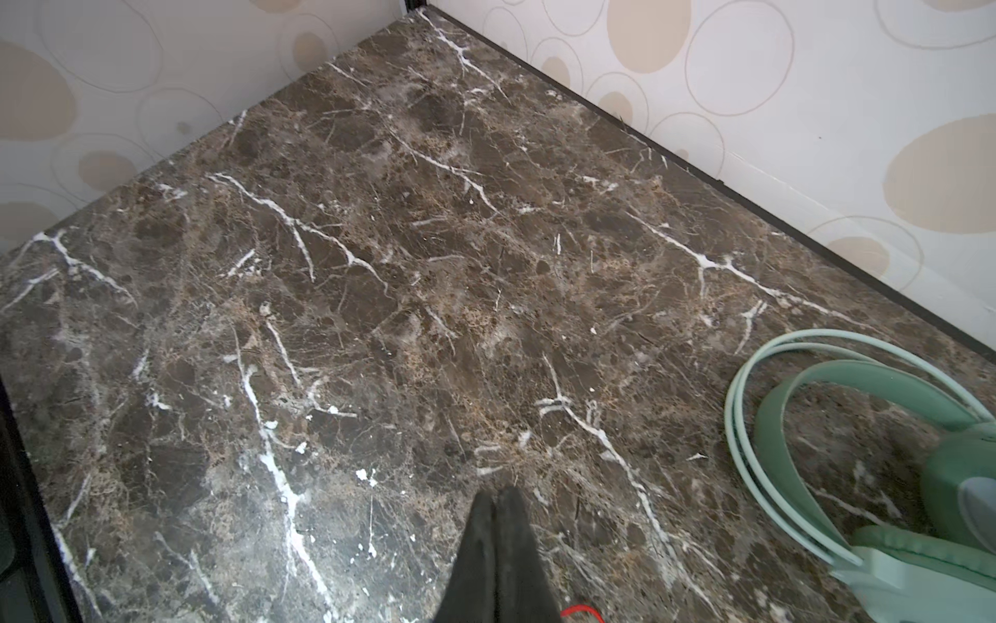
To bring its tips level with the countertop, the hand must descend 0.23 metres.
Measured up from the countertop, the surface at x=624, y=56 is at 0.05 metres.
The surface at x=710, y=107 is 0.05 metres above the countertop.
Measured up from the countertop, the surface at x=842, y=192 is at 0.03 metres.
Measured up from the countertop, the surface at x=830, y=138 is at 0.07 metres.
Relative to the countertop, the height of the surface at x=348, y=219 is 0.00 metres.
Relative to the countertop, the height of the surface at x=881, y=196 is 0.05 metres.
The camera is 0.34 metres above the countertop.
